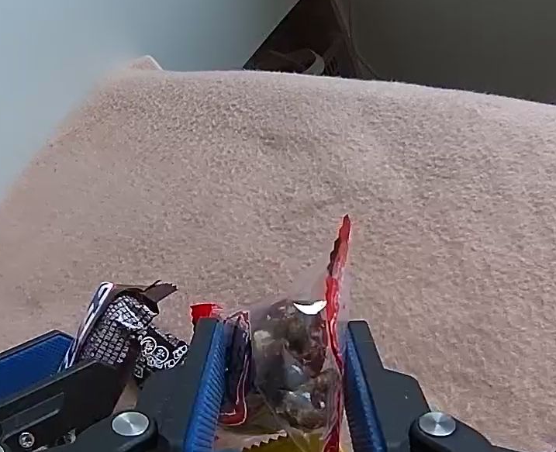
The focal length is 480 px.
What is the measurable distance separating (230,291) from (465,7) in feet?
1.910

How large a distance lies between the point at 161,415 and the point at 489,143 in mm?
172

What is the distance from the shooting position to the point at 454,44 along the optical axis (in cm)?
65.0

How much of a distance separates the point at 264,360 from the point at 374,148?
0.127m

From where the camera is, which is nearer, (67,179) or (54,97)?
(67,179)

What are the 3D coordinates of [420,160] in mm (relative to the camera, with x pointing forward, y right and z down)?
(201, 62, -29)

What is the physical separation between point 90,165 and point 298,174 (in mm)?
158

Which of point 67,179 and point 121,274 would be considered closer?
point 121,274

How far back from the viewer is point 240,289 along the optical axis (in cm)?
19.8

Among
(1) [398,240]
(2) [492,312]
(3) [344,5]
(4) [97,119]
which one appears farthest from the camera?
(3) [344,5]

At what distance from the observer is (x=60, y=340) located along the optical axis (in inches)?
6.42

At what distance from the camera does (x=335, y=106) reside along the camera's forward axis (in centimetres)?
23.9

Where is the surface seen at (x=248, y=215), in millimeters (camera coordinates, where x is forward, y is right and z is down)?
(221, -14, -5)

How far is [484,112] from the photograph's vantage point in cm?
20.1

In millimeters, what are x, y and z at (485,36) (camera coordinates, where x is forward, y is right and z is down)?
(605, 300, -271)

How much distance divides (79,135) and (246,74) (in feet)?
0.456

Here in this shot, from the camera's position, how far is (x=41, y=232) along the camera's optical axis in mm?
280

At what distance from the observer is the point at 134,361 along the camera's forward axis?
150 millimetres

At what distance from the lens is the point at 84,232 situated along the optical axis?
0.263 metres

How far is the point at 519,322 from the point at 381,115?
0.122m

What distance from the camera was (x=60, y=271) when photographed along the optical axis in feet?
0.824

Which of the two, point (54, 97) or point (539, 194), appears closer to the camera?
point (539, 194)

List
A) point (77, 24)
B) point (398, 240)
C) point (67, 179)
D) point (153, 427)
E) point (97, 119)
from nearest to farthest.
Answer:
point (153, 427) → point (398, 240) → point (67, 179) → point (97, 119) → point (77, 24)
